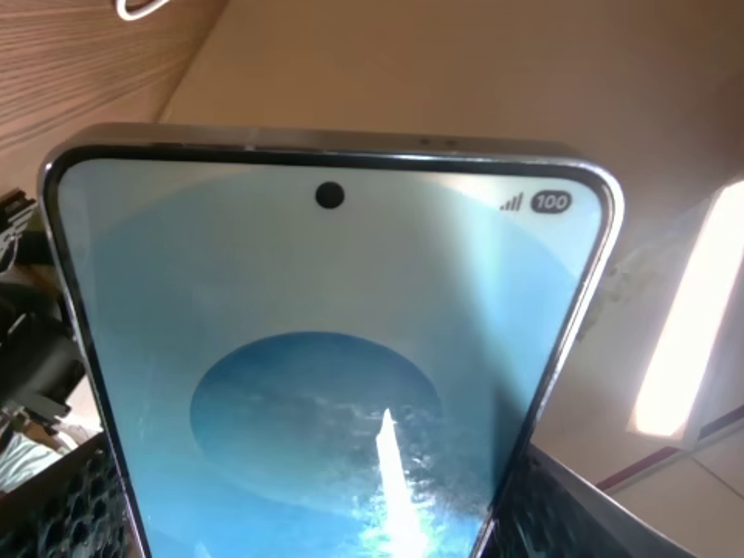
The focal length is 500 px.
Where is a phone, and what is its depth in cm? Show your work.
Position in the image: (329, 281)
Opposite edges: (80, 338), (563, 357)
Span in the image = √((563 − 80)² + (357 − 338)²) = 483 px
Physical span ≈ 7.2 cm
Depth = focal length × physical span / span in the image = 500 × 7.2 / 483 = 7.5 cm
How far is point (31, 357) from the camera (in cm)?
42.5
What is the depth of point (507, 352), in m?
0.074
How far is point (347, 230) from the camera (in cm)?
6.5
